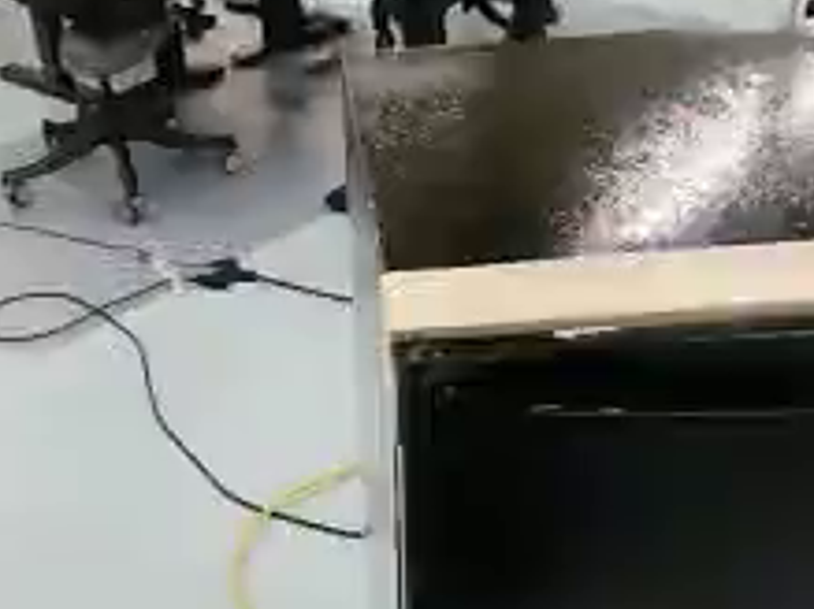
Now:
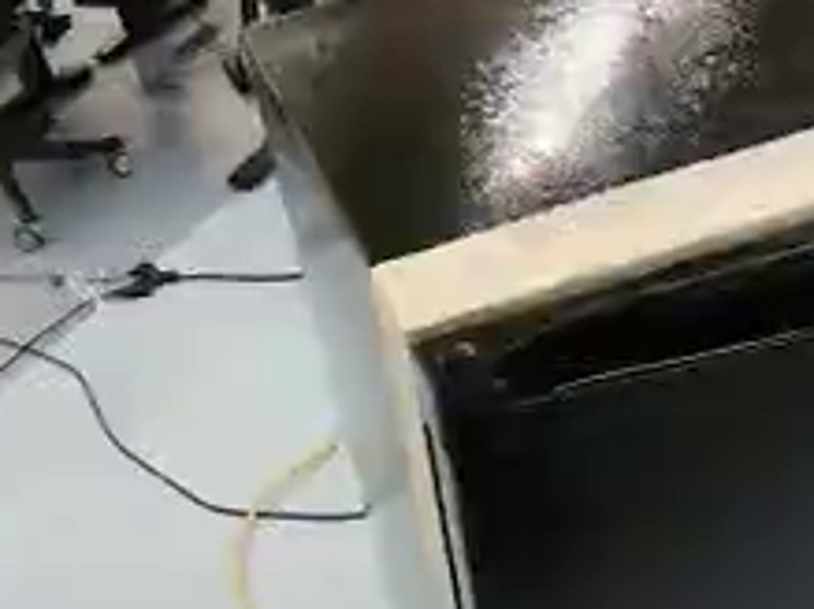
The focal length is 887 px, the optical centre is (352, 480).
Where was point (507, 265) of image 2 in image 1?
[506, 295]
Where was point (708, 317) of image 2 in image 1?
[676, 379]
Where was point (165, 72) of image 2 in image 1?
[292, 87]
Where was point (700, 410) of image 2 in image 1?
[655, 462]
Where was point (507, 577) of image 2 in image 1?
[455, 578]
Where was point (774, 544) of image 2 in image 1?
out of view
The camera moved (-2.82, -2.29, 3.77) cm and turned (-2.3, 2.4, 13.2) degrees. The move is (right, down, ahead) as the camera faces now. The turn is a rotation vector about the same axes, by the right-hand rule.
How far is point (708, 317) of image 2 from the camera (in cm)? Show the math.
In image 1: (676, 379)
Lens distortion: small
With the camera's turn undone = (676, 379) rotated by (2.3, -2.4, -13.2) degrees = (602, 278)
Parallax in x = 602 - 708 = -106 px
Pixels from centre = 602 - 352 = 250 px
Depth = (focal length · move right - pixels from centre · move ahead) / parallax = (887 · (-2.82) - 250 · 3.77) / (-106) = (-2501.34 - 942.5) / (-106) = -3443.84 / (-106) = 32.5 cm
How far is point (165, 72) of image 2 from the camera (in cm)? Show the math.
In image 1: (292, 87)
Lens distortion: small
With the camera's turn undone = (292, 87) rotated by (2.3, -2.4, -13.2) degrees = (159, 71)
Parallax in x = 159 - 165 = -6 px, too small to triangulate
Depth by eye ≈ 291.0 cm
